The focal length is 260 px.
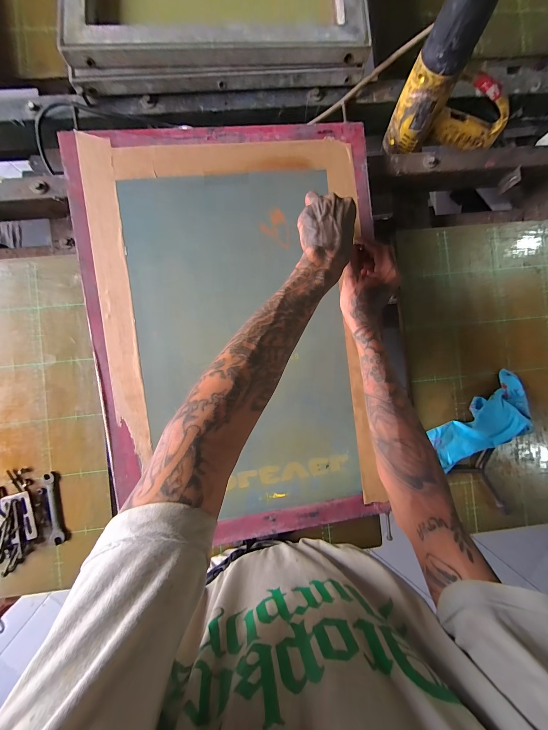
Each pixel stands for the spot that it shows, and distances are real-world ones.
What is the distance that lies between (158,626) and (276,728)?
11.0cm

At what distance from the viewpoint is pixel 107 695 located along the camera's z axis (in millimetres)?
115

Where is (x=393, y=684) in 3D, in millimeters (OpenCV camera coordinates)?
(86, 230, 187)

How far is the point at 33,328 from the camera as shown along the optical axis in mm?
468

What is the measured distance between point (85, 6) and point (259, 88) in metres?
0.271

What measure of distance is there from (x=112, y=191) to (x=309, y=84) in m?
0.376

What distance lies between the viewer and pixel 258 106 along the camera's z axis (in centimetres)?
45.3

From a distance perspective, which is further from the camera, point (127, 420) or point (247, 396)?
point (127, 420)

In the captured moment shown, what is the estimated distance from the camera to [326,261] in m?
0.321

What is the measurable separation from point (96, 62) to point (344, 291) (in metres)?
0.517

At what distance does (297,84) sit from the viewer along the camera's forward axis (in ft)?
1.434

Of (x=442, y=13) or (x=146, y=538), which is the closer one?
(x=146, y=538)

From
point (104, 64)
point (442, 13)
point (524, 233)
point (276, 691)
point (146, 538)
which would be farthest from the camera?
point (524, 233)

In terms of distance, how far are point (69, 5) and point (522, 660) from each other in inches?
35.76

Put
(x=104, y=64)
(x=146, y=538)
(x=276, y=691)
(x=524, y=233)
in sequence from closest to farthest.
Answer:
1. (x=146, y=538)
2. (x=276, y=691)
3. (x=104, y=64)
4. (x=524, y=233)

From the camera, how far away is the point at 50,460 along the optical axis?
0.464 m

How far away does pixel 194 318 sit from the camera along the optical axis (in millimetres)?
420

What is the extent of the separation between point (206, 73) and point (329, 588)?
29.21 inches

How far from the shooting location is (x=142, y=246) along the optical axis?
0.400 m

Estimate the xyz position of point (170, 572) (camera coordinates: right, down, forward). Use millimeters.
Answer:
(-58, 118, 147)

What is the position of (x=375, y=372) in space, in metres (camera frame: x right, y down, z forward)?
(0.150, 0.011, 0.381)

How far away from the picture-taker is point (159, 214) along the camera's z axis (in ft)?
1.302

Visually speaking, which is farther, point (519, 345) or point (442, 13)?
point (519, 345)
